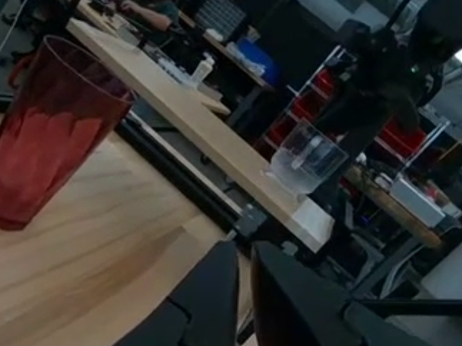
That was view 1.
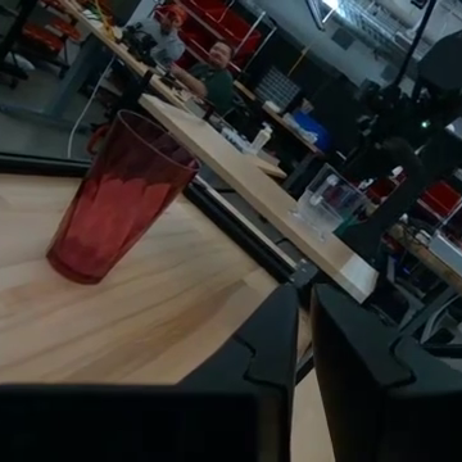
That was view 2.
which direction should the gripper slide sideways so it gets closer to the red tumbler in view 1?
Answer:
left
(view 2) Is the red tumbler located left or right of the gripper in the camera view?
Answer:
left
